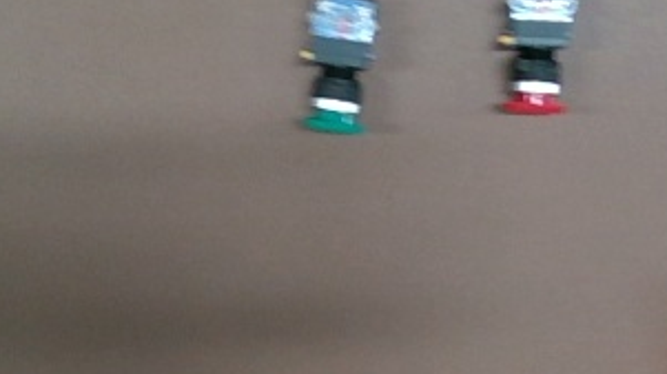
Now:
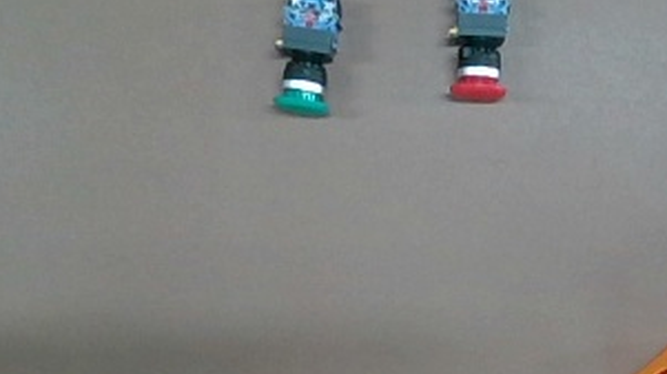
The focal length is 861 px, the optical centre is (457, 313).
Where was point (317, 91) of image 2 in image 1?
[350, 111]
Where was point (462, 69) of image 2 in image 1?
[516, 82]
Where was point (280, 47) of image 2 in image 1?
[306, 59]
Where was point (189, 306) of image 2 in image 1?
[214, 338]
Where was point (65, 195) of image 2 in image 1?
[69, 222]
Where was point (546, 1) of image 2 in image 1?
out of view
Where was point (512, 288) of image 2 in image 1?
[566, 316]
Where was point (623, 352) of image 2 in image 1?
out of view
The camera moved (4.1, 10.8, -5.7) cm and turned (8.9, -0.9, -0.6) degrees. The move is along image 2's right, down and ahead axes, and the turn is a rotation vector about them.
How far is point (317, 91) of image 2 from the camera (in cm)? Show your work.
Match in image 1: (350, 111)
Lens distortion: small
With the camera's turn undone = (350, 111) rotated by (-8.9, 0.9, 0.6) degrees = (367, 247)
Disparity in y = 247 − 91 = 156 px
Pixels from centre = 247 − 313 = -66 px
Depth = (focal length × move down − pixels from centre × move ahead) ÷ disparity = (861 × 10.8 − (-66) × (-5.7)) ÷ 156 = (9298.8 − 376.2) ÷ 156 = 8922.6 ÷ 156 = 57.2 cm
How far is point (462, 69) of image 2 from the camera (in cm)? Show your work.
Match in image 1: (516, 82)
Lens distortion: small
With the camera's turn undone = (516, 82) rotated by (-8.9, 0.9, 0.6) degrees = (529, 221)
Disparity in y = 221 − 69 = 152 px
Pixels from centre = 221 − 313 = -92 px
Depth = (focal length × move down − pixels from centre × move ahead) ÷ disparity = (861 × 10.8 − (-92) × (-5.7)) ÷ 152 = (9298.8 − 524.4) ÷ 152 = 8774.4 ÷ 152 = 57.7 cm
